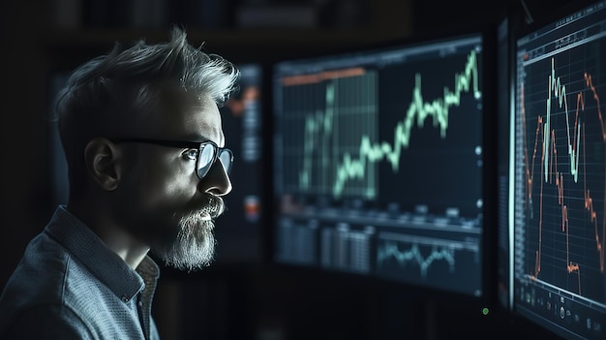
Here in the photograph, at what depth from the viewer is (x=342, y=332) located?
201 centimetres

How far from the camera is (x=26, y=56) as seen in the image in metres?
1.95

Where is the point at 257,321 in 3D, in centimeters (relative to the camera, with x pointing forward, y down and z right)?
(201, 39, -12)

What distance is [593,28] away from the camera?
0.84 m

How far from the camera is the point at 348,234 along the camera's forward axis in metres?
1.53

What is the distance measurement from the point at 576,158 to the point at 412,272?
22.4 inches

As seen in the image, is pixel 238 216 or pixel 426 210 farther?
pixel 238 216

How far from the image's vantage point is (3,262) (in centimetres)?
196

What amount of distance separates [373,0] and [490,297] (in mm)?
884

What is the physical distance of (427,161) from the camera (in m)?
1.36

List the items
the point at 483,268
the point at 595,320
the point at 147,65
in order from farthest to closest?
1. the point at 483,268
2. the point at 147,65
3. the point at 595,320

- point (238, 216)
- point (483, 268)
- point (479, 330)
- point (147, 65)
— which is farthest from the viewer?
point (238, 216)

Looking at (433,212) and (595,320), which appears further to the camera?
(433,212)

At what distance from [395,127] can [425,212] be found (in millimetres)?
167

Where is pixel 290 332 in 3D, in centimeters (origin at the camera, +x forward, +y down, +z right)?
(202, 42, -3)

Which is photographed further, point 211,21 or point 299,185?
point 211,21

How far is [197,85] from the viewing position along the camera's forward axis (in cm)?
104

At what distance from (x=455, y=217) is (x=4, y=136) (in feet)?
4.01

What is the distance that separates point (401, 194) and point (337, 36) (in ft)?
1.90

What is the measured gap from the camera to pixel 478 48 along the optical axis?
4.10ft

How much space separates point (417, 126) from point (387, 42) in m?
0.17

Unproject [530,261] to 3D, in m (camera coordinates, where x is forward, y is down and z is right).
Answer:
(1.05, 0.12, 0.30)

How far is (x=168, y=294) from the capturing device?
181cm
